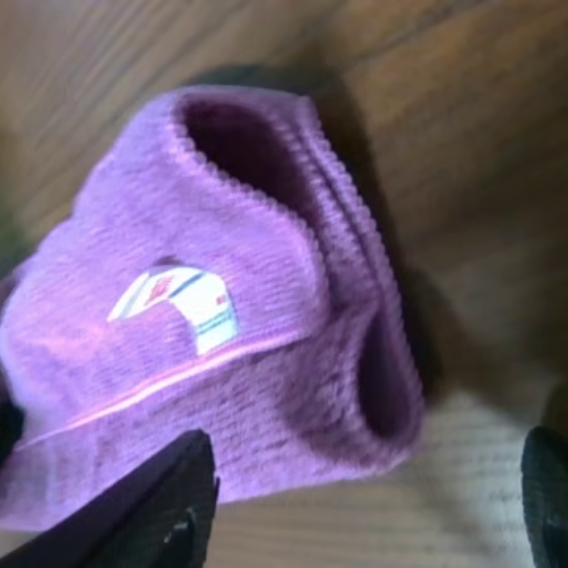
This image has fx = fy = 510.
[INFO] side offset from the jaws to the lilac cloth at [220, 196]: 3 centimetres to the left.
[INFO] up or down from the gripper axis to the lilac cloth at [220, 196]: Up.
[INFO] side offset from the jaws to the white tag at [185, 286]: 5 centimetres to the left.
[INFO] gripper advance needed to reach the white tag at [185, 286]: 5 centimetres.
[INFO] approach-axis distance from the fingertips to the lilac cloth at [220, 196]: 4 centimetres.
